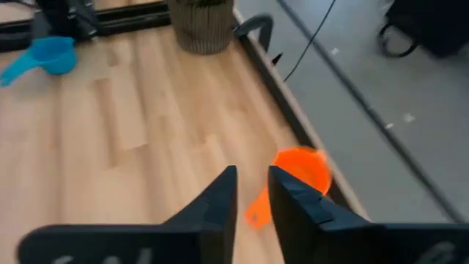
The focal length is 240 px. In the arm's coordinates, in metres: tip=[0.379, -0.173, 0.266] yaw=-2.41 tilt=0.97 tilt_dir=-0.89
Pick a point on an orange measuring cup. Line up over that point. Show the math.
Orange measuring cup: at (300, 160)
Going straight down, the gripper lands at: (226, 256)
Gap right in the picture ≈ 0.109 m
Gap up in the picture ≈ 0.128 m
Picture right, in the arm's axes = (cos(yaw), sin(yaw)) = (cos(-2.41), sin(-2.41)) = (-0.744, -0.668)
Picture up, in the arm's axes = (-sin(yaw), cos(yaw)) = (0.668, -0.744)
Move = gap right × picture right + gap up × picture up = 0.109 × (-0.744, -0.668) + 0.128 × (0.668, -0.744) = (0.004, -0.168) m
New position = tip + move = (0.379, -0.173) + (0.004, -0.168) = (0.383, -0.341) m
Length of the move = √(0.004² + (-0.168)²) = 0.168 m
Already lined up (within 0.02 m)? 0.168 ≥ 0.02, so no
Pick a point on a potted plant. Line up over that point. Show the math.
Potted plant: at (201, 17)
Going straight down, the gripper lands at: (226, 256)
Gap right in the picture ≈ -0.061 m
Gap up in the picture ≈ 0.390 m
Picture right, in the arm's axes = (cos(yaw), sin(yaw)) = (cos(-2.41), sin(-2.41)) = (-0.744, -0.668)
Picture up, in the arm's axes = (-sin(yaw), cos(yaw)) = (0.668, -0.744)
Move = gap right × picture right + gap up × picture up = -0.061 × (-0.744, -0.668) + 0.390 × (0.668, -0.744) = (0.306, -0.249) m
New position = tip + move = (0.379, -0.173) + (0.306, -0.249) = (0.685, -0.422) m
Length of the move = √(0.306² + (-0.249)²) = 0.395 m
Already lined up (within 0.02 m)? 0.395 ≥ 0.02, so no
